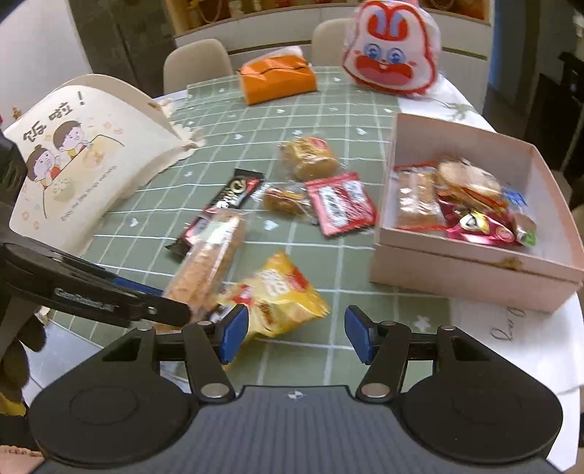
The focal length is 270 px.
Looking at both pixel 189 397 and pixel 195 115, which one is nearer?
pixel 189 397

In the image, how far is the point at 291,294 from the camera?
0.619 feet

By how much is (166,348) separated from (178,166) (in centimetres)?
38.6

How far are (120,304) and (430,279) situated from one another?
215 mm

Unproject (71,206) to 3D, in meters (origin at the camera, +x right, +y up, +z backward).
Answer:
(-0.324, 0.057, -0.292)

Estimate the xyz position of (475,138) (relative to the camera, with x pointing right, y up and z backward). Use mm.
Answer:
(219, 132, -258)

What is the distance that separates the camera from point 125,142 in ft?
1.145

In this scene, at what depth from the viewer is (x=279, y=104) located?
1.600 feet

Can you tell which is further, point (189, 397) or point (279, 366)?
point (279, 366)

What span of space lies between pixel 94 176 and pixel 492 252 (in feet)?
1.575

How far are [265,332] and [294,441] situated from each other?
0.140 metres

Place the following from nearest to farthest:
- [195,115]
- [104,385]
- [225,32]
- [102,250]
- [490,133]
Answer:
[104,385] < [490,133] < [102,250] < [195,115] < [225,32]

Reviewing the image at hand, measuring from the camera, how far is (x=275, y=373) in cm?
19.0

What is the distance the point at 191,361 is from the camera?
2.67 inches

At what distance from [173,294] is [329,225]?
0.158 meters

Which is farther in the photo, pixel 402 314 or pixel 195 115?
pixel 195 115

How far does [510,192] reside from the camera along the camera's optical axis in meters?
0.261

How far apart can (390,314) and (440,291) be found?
49 mm

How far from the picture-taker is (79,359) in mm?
208

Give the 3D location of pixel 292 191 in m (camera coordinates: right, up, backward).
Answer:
(-0.004, 0.063, -0.311)

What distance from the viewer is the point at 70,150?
0.940ft

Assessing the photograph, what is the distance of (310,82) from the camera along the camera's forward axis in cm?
49.7

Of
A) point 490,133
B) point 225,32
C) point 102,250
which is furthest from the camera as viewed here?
point 225,32
